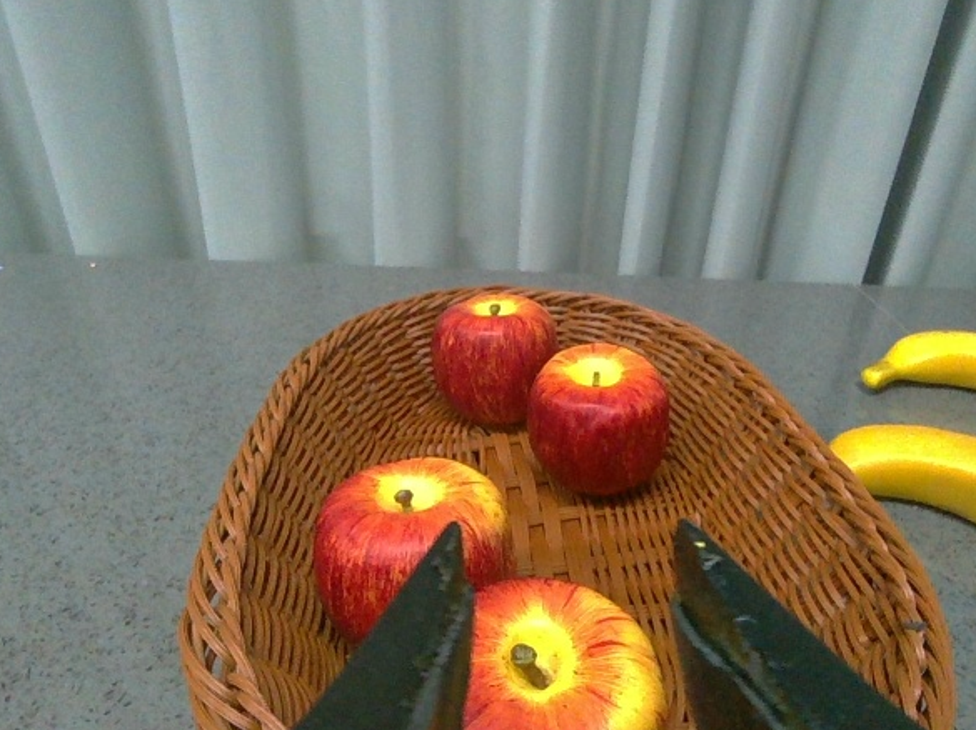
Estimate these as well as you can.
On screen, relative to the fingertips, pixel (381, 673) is lower.
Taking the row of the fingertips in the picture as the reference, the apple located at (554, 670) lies below it.
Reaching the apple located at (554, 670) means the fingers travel 0.7 centimetres right, 8.1 centimetres down and 3.6 centimetres forward.
